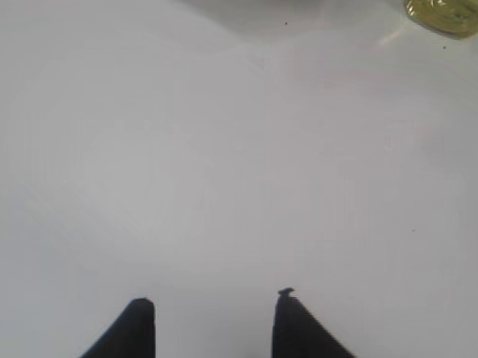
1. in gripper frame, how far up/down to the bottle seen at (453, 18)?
Up: 8.1 cm.
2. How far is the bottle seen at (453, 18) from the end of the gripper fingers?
Around 31.2 cm.
